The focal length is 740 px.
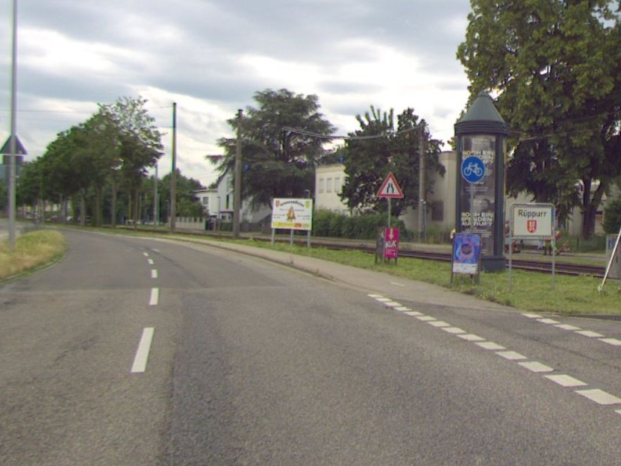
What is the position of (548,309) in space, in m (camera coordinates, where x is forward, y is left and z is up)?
(12.02, -3.98, -1.26)

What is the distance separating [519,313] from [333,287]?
205 inches

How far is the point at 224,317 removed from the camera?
39.0 ft

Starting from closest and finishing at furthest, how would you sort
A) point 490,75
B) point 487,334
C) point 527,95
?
point 487,334 < point 527,95 < point 490,75

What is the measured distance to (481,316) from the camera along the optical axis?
1141 cm

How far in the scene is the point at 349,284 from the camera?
55.8 feet

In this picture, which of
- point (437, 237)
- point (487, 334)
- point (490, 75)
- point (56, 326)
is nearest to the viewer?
point (487, 334)

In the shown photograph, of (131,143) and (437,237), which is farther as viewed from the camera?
(131,143)

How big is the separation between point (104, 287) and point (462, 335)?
9761 mm

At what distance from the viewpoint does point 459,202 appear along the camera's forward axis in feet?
70.3

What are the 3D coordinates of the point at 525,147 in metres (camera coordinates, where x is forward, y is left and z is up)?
(51.12, -15.30, 5.87)

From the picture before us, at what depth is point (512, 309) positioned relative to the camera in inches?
486

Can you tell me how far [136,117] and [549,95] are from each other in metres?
50.1

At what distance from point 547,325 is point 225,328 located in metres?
4.48

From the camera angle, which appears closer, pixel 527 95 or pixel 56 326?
pixel 56 326

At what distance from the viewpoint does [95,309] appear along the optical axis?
1303 cm

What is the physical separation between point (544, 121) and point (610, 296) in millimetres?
35251

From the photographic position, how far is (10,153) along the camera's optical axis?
1076 inches

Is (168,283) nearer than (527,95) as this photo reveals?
Yes

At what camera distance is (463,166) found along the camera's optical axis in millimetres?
16246

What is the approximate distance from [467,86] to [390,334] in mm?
46030

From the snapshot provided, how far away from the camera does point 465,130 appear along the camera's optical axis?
2113 centimetres

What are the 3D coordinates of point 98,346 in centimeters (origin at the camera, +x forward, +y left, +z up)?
(925, 237, -125)
